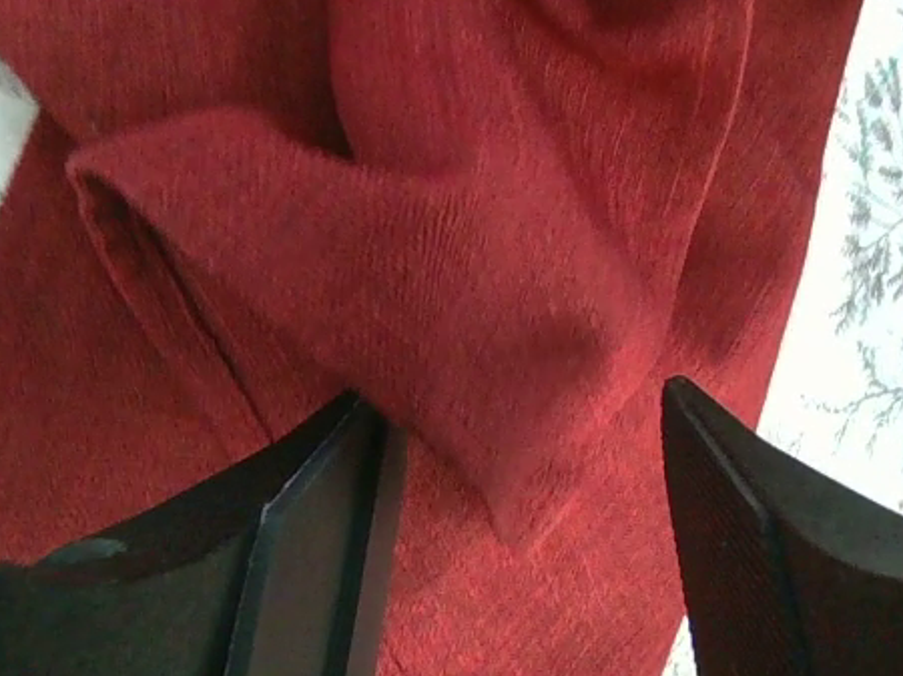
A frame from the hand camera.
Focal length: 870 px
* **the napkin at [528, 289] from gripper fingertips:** 2.7 centimetres
